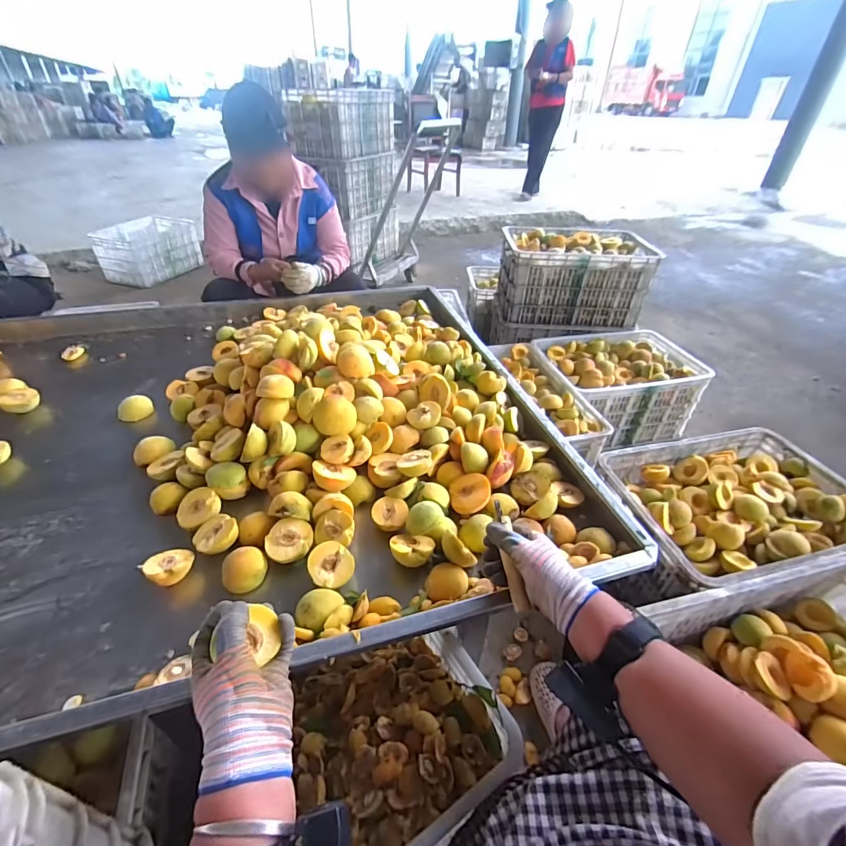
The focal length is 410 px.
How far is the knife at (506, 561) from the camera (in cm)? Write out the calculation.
Opposite edges: (495, 501), (523, 614)
Actual size across the view: about 14.7 cm
Apparent size = sqrt((523 - 495)^2 + (614 - 501)^2) = 116 px
Depth = focal length * actual size / apparent size = 410 * 14.7 / 116 = 52.0 cm
